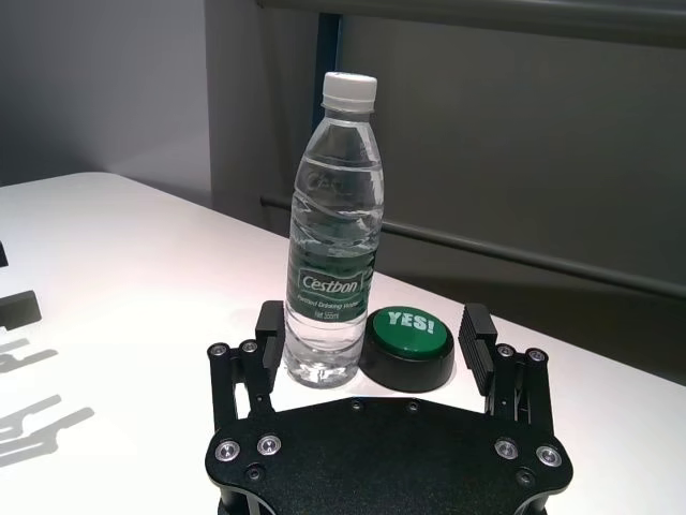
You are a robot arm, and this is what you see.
Question: Please report the distance between the lens and the dark green label at pixel (327, 284). [mm] Reply in plain English.
Answer: It's roughly 276 millimeters from the lens.

Question: Exceeds 32 millimeters in width: the bottle?
Answer: Yes.

Question: Please work out how wide the dark green label at pixel (327, 284) is. [mm] Reply in plain English.
Answer: 54 millimeters or so.

Question: open gripper how much for the low round green button? [mm] Reply in plain English.
Answer: I'd put it at 59 millimeters.

